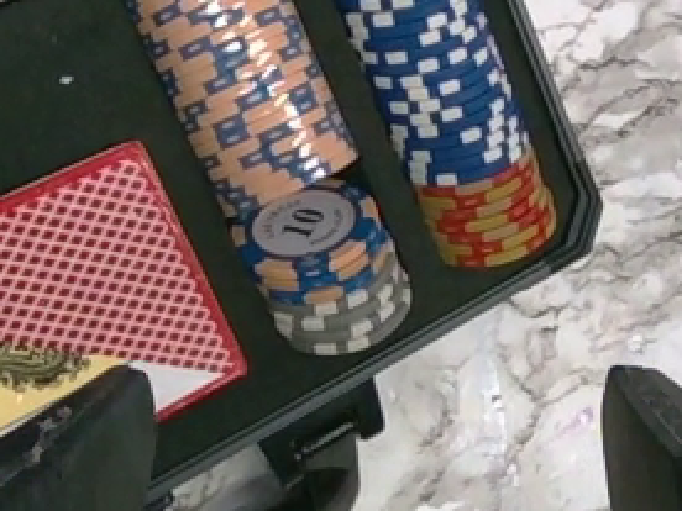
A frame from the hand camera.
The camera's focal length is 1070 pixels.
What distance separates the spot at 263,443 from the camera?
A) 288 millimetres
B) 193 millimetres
A
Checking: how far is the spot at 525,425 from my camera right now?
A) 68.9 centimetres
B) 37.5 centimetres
B
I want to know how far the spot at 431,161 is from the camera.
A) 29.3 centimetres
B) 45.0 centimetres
A
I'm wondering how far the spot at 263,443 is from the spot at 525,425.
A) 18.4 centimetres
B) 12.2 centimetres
B
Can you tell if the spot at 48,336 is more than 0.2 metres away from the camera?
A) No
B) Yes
B
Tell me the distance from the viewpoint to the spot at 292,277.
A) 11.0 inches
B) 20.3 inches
A
